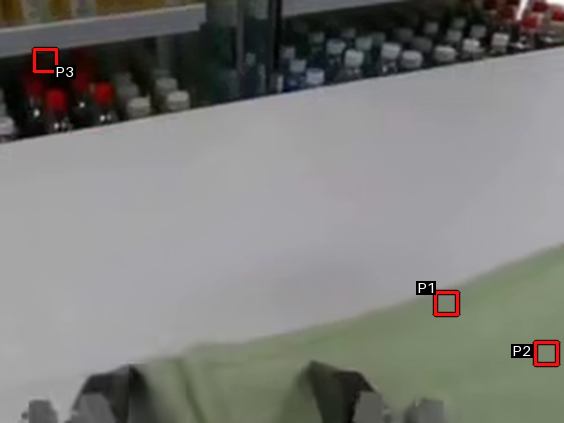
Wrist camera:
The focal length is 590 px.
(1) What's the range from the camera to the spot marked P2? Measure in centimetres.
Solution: 26 centimetres
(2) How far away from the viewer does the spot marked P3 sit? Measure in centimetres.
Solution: 98 centimetres
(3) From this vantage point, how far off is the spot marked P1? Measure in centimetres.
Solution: 28 centimetres
